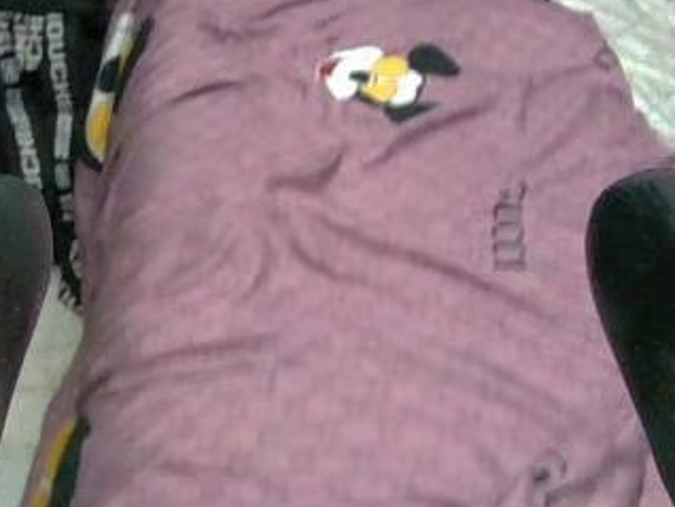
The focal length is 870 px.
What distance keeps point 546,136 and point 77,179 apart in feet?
1.854

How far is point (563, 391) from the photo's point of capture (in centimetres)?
52.9

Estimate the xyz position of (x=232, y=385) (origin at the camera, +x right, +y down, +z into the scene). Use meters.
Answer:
(-0.062, 0.076, 0.506)

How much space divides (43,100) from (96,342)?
1.895 feet

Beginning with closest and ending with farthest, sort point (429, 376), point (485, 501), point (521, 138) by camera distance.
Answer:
point (485, 501) → point (429, 376) → point (521, 138)

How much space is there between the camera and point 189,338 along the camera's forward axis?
532 mm

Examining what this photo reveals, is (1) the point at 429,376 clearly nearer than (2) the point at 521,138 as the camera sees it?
Yes

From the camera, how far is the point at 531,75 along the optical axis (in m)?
0.812

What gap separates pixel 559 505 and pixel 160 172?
381 mm

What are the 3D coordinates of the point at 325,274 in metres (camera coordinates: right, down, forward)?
(-0.009, 0.014, 0.582)

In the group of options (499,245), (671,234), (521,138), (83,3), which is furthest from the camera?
(83,3)

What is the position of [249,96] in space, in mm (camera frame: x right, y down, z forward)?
(-77, -137, 739)

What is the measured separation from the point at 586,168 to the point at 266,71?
288mm

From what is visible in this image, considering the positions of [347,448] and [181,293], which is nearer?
[347,448]

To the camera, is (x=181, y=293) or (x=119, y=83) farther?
(x=119, y=83)

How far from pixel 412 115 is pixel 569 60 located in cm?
19.8

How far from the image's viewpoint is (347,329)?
0.547 metres

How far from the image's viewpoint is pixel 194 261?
1.901 ft

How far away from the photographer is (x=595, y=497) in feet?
1.476

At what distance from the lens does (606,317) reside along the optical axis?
0.339 feet

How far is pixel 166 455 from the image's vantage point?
0.471m

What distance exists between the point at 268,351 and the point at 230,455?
0.077 m

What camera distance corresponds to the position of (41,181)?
106.4 cm
